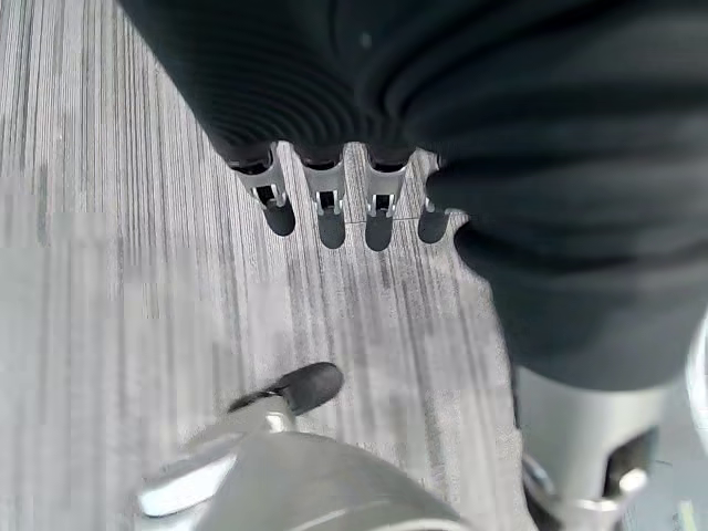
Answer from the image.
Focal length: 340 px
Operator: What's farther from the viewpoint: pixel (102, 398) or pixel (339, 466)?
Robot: Pixel (102, 398)
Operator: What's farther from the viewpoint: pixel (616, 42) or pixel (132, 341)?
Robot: Pixel (132, 341)
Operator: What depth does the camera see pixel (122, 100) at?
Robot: 53 cm
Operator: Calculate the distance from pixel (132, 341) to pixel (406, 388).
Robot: 40 cm
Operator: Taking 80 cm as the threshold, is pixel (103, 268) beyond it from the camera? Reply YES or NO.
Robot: NO
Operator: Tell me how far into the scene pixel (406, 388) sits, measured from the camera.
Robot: 52 cm
